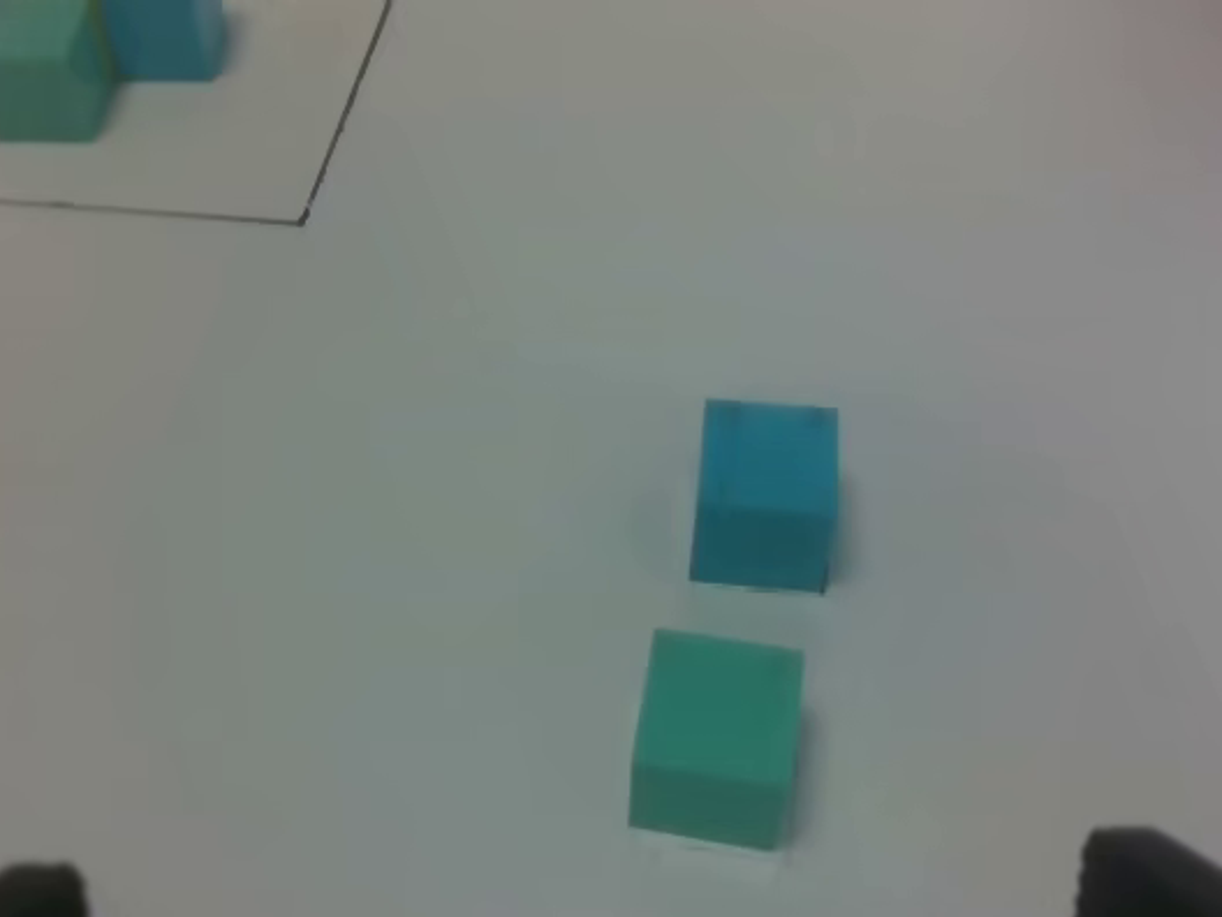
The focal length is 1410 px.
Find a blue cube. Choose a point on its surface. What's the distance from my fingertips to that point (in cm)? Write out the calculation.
Where the fingertips would meet: pixel (552, 908), depth ≈ 12.0 cm
Blue cube: pixel (767, 492), depth ≈ 40.4 cm
Forward = object depth - fingertip depth = 40.4 - 12.0 = 28.4 cm
Right of the fingertips ≈ 6.7 cm
Down from the fingertips ≈ -4.9 cm
Total distance = sqrt(forward^2 + right^2 + down^2) = sqrt(28.4^2 + 6.7^2 + (-4.9)^2) = 29.6 cm
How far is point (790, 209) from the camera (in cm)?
54.4
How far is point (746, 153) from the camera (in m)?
0.565
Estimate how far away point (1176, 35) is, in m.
0.611
